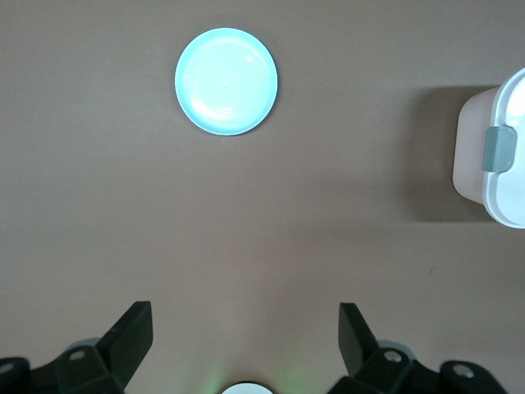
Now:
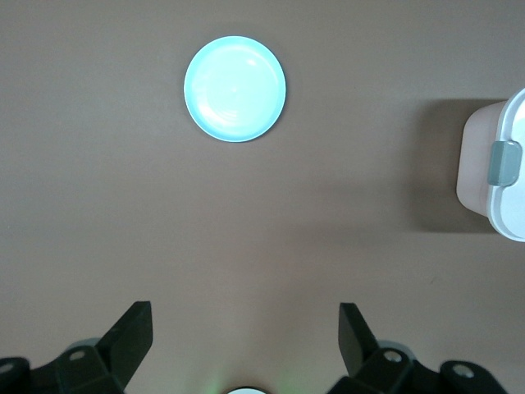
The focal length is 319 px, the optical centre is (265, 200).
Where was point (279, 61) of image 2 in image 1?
[270, 52]
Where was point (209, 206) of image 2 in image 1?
[204, 201]
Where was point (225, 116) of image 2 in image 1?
[217, 109]
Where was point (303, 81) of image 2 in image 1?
[295, 72]
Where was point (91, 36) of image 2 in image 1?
[80, 32]
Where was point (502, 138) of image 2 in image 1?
[496, 123]
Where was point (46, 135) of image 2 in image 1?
[37, 134]
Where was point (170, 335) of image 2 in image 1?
[168, 332]
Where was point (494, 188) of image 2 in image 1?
[489, 175]
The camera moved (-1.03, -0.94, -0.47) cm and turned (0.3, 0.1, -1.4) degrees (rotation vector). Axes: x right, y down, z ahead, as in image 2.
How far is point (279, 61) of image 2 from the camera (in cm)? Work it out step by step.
Same point in image 1: (270, 52)
Lens distortion: small
Without the rotation = (270, 52) rotated by (-0.3, -0.1, 1.4) degrees = (273, 54)
Disparity in y = 54 - 61 = -7 px, too small to triangulate
Estimated depth ≈ 58.3 cm
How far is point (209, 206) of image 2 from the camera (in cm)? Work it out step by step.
Same point in image 1: (204, 201)
Lens distortion: small
Without the rotation = (204, 201) rotated by (-0.3, -0.1, 1.4) degrees = (203, 201)
Disparity in x = 203 - 209 = -6 px, too small to triangulate
Estimated depth ≈ 63.3 cm
